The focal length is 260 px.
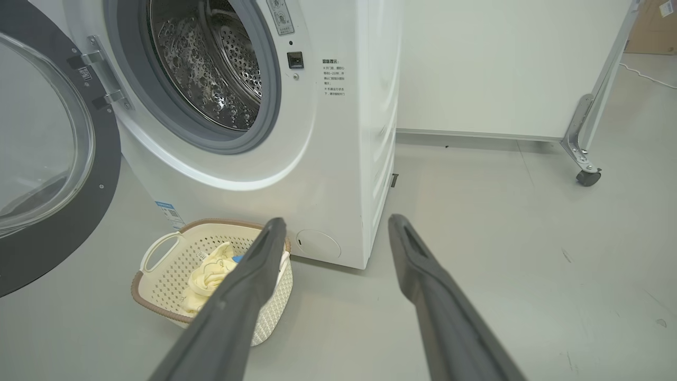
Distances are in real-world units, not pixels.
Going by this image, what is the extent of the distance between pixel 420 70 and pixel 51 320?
123.1cm

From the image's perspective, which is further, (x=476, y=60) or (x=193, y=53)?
(x=476, y=60)

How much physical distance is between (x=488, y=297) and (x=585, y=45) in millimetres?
783

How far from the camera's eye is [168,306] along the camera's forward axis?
53.7cm

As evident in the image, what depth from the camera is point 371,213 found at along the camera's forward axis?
0.56 m

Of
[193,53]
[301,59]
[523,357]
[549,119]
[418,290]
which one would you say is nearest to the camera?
[418,290]

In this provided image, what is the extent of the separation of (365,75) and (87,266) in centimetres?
90.8

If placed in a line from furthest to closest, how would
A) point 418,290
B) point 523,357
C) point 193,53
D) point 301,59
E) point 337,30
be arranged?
point 193,53 → point 523,357 → point 301,59 → point 337,30 → point 418,290

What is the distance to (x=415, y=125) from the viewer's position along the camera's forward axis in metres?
1.00

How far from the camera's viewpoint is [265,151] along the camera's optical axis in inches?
19.14

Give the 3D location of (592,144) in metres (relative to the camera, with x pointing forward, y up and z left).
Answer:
(0.975, 0.170, -0.978)

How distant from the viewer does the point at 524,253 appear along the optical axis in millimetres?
623

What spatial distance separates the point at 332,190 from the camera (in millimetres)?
467

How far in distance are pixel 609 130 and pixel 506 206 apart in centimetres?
75.1

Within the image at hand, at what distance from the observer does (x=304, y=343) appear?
0.51 meters

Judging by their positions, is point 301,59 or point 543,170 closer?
point 301,59

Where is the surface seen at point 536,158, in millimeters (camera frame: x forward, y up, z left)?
(932, 110, -713)

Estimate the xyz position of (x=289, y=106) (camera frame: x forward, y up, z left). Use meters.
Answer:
(0.410, 0.128, 0.074)

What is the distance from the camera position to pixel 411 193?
838 mm

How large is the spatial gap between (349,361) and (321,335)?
0.240ft

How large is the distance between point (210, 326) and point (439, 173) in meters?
0.94

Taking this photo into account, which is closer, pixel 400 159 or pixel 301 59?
pixel 301 59

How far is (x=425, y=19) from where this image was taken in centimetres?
79.0
